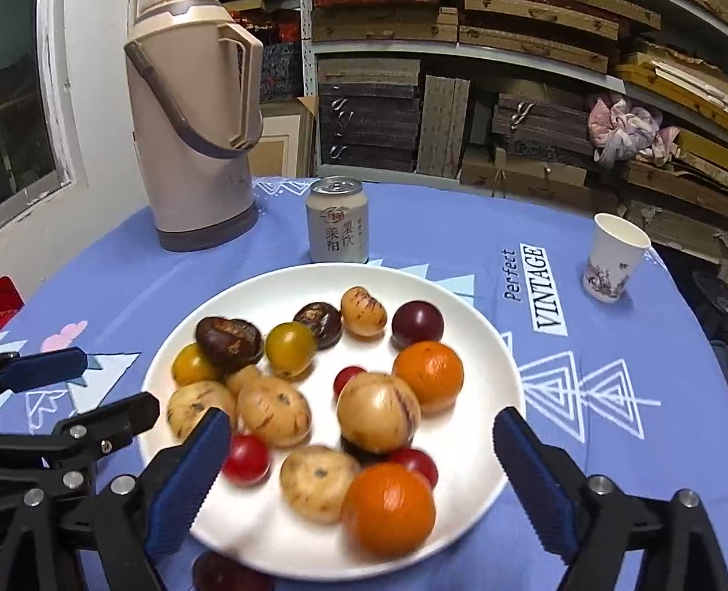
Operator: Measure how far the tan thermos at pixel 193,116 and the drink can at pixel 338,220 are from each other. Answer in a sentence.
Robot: The tan thermos at pixel 193,116 and the drink can at pixel 338,220 are 8.6 in apart.
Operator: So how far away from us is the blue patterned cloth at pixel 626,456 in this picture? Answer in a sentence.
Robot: Relative to the camera, the blue patterned cloth at pixel 626,456 sits at a depth of 7.5 in.
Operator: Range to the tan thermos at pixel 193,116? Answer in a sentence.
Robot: The tan thermos at pixel 193,116 has a depth from the camera of 13.4 in.
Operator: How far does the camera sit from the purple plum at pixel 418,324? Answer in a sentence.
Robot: The purple plum at pixel 418,324 sits 10.1 in from the camera.
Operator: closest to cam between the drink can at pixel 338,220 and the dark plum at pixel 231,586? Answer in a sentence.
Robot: Measured from the camera, the closer of the drink can at pixel 338,220 and the dark plum at pixel 231,586 is the dark plum.
